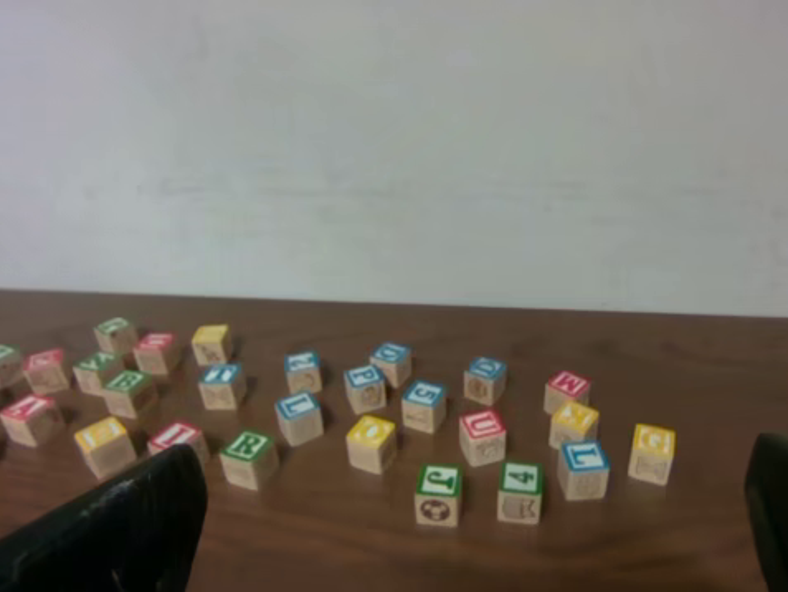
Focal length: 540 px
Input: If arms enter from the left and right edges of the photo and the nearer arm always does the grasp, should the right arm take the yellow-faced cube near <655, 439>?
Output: yes
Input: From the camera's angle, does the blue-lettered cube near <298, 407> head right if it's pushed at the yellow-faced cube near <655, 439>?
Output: yes
